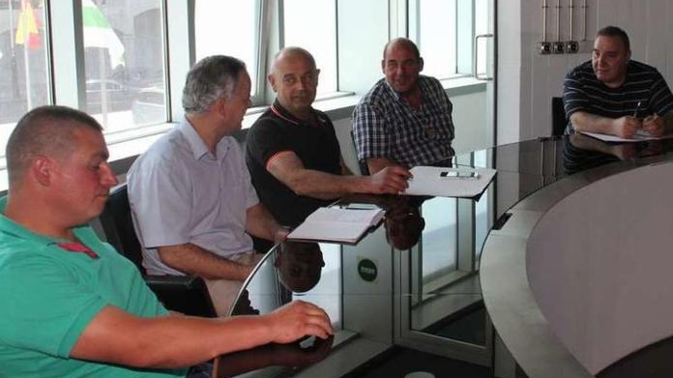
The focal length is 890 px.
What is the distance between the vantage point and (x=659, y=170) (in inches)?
118

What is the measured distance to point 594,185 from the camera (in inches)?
106

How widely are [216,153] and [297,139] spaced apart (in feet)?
2.05

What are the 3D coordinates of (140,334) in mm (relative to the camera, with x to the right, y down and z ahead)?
(-331, 247, 1503)

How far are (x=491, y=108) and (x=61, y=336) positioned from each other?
4.56 metres

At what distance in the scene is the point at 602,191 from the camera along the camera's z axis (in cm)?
273

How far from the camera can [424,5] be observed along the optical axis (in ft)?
25.9

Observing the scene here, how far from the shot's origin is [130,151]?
4.58 m

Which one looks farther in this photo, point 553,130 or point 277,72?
point 553,130

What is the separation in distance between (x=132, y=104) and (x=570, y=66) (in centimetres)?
269

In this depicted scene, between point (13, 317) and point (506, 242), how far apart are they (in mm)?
1140

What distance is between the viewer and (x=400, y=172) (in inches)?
113

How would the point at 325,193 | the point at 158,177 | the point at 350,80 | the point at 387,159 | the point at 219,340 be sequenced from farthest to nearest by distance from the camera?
the point at 350,80, the point at 387,159, the point at 325,193, the point at 158,177, the point at 219,340

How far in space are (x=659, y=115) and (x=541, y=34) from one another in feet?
5.60

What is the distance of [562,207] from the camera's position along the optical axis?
2.48 m

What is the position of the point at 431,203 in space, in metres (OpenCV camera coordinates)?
(0.29, 0.04, 2.69)

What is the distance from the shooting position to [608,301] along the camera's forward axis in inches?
110

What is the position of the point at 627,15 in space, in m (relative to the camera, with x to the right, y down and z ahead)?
(1.81, -1.08, 5.59)

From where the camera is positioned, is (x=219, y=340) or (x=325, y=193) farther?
(x=325, y=193)

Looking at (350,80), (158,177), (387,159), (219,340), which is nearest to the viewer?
(219,340)

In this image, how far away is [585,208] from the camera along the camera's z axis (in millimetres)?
2629

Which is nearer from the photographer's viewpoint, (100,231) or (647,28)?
(100,231)

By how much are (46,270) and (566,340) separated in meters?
1.43
